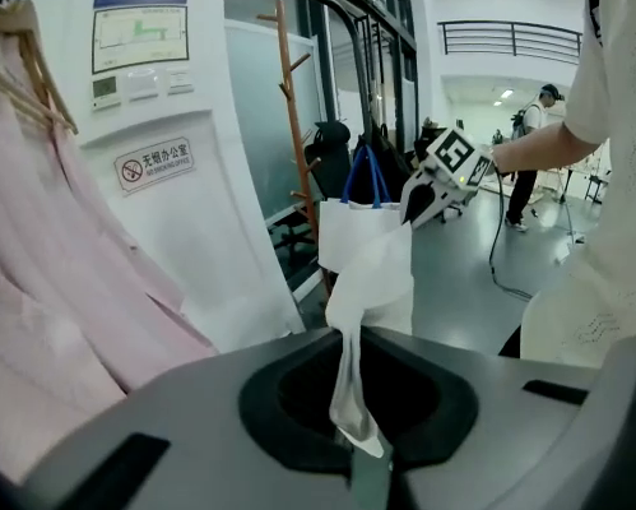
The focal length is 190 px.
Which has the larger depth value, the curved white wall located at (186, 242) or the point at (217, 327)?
point at (217, 327)

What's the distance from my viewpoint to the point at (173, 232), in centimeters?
59.8

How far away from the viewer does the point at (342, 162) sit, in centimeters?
127.1

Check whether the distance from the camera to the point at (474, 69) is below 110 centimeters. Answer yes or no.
No.

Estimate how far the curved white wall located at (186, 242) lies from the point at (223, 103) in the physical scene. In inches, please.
19.8

